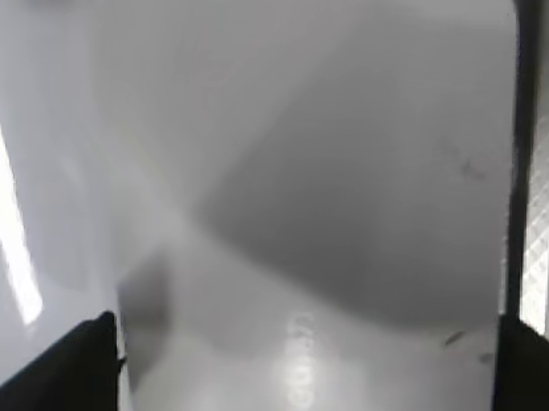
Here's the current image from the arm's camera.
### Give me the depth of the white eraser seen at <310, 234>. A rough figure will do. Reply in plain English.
Estimated at 4 inches.

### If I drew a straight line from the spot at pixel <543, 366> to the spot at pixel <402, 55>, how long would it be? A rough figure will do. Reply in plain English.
Around 2 inches, point to point.

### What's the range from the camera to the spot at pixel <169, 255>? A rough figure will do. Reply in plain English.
It's roughly 4 inches from the lens.

